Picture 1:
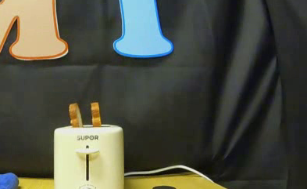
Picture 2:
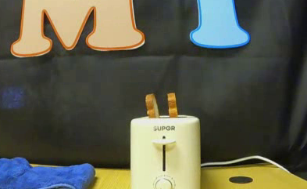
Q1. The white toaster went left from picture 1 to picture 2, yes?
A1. no

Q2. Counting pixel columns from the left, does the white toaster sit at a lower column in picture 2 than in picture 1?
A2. no

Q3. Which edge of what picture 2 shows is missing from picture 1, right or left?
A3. left

